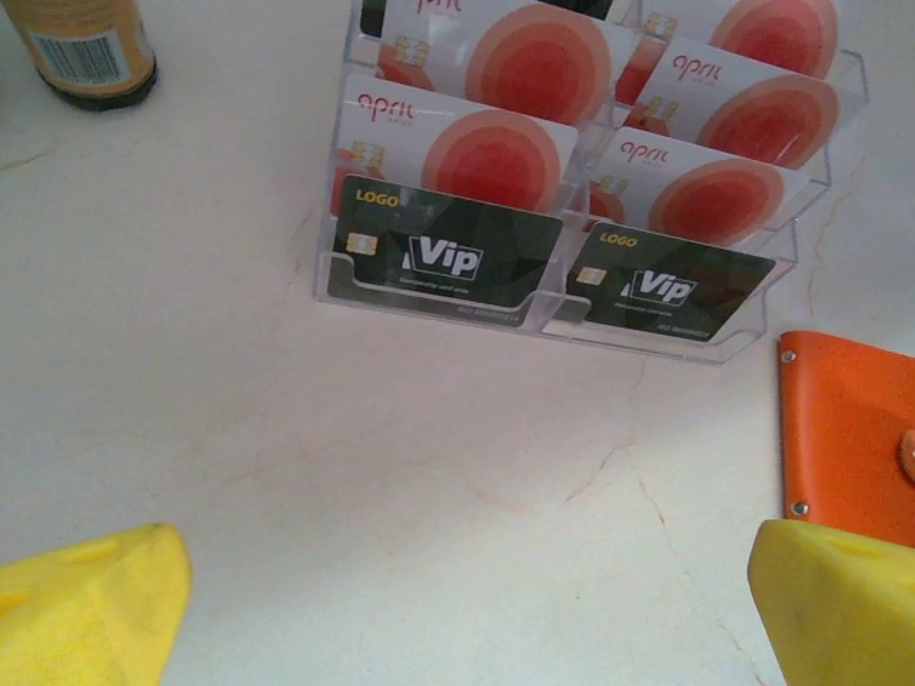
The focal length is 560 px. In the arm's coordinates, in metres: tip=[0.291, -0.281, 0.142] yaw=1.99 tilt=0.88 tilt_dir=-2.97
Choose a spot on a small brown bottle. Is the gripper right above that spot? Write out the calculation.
Small brown bottle: at (90, 50)
Spot straight below the gripper: (369, 563)
Offset right in the picture ~ -0.119 m
Offset up in the picture ~ 0.176 m
Picture right, in the arm's axes = (cos(yaw), sin(yaw)) = (cos(1.99), sin(1.99)) = (-0.407, 0.913)
Picture up, in the arm's axes = (-sin(yaw), cos(yaw)) = (-0.913, -0.407)
Move = offset right * picture right + offset up * picture up = -0.119 * (-0.407, 0.913) + 0.176 * (-0.913, -0.407) = (-0.112, -0.180) m
Goal = tip + move = (0.291, -0.281) + (-0.112, -0.180) = (0.179, -0.461) m
Distance to move = sqrt((-0.112)**2 + (-0.180)**2) = 0.212 m
Lined up (within 0.02 m)? 0.212 >= 0.02, so no
